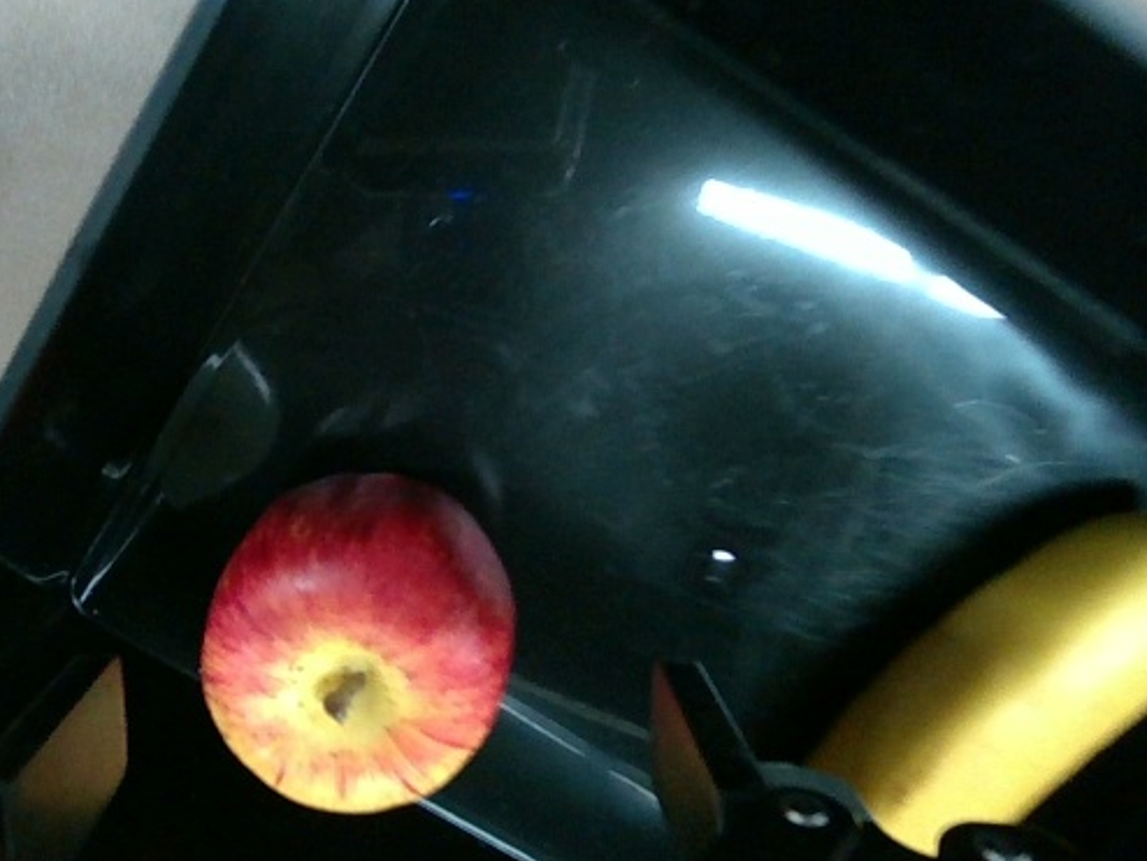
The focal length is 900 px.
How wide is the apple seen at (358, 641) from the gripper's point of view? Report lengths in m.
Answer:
Approx. 0.064 meters
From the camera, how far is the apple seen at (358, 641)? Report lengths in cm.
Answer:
Approx. 18.3 centimeters
